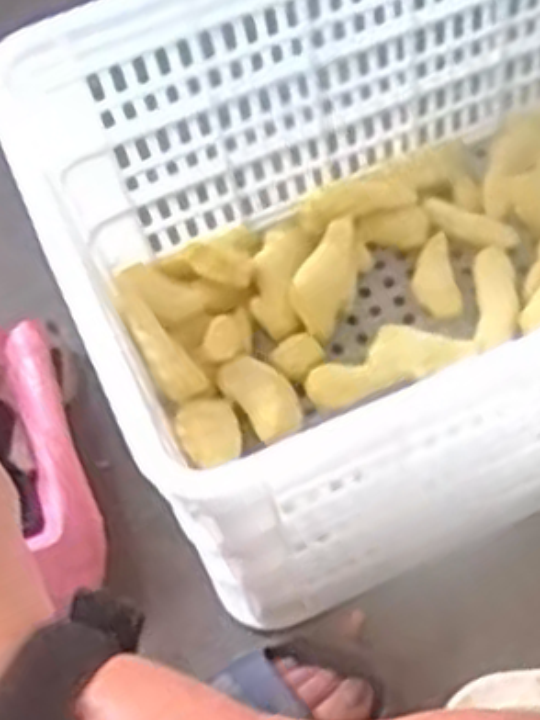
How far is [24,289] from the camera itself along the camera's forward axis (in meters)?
1.041

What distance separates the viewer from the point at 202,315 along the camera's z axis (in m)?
0.926

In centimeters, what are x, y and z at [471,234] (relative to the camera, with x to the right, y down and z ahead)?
(15.4, -9.6, 92.6)

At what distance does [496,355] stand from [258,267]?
0.994 ft

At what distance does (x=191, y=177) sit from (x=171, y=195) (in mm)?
21

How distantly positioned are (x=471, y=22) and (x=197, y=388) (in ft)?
1.094

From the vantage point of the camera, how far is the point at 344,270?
91.5 cm

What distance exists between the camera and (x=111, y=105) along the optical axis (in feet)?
2.717

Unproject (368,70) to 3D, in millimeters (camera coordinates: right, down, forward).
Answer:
(73, -209, 898)

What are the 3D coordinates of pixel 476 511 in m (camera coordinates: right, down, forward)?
(0.146, 0.107, 0.842)

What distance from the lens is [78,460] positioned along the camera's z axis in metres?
0.921

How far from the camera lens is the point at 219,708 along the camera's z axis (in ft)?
1.016

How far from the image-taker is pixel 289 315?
0.913m

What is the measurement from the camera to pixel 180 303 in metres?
0.926

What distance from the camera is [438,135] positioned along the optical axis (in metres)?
0.974

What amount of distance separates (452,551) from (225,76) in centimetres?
36.7
